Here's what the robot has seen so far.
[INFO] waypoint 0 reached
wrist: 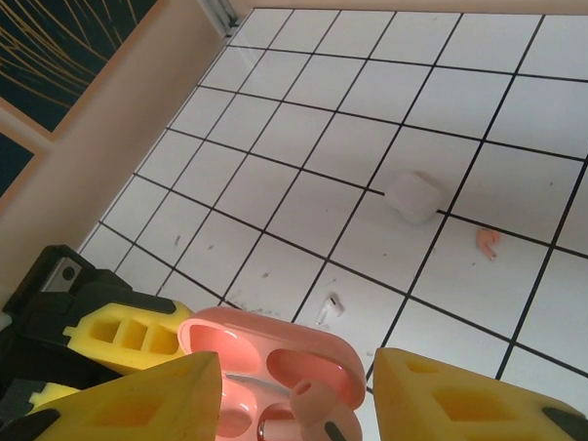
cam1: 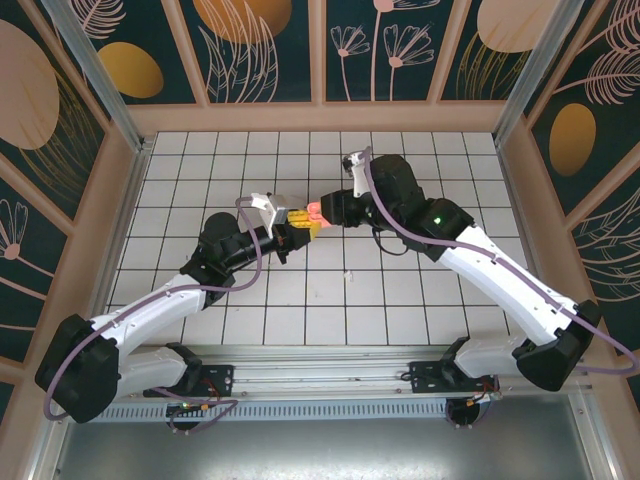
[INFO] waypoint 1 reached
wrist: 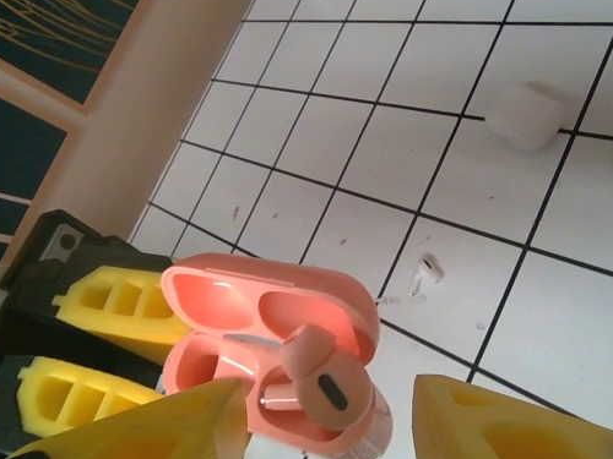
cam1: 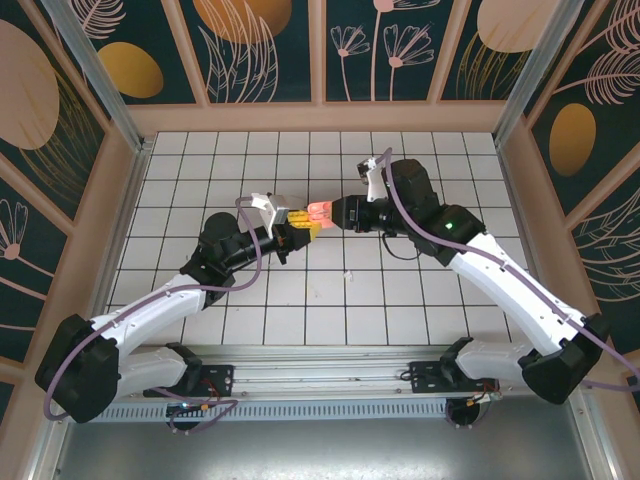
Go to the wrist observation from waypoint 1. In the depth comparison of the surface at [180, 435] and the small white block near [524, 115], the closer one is the surface at [180, 435].
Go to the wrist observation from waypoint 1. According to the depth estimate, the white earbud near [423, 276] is 0.41 metres from the camera.
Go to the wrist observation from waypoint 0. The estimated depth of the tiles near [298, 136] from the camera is 0.56 metres.
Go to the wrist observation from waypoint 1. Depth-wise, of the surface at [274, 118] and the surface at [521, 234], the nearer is the surface at [521, 234].
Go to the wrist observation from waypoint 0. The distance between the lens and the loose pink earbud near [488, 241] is 0.38 metres.
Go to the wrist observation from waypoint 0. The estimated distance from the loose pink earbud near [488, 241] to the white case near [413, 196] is 0.09 metres.
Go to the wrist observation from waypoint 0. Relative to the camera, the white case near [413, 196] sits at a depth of 0.43 metres.
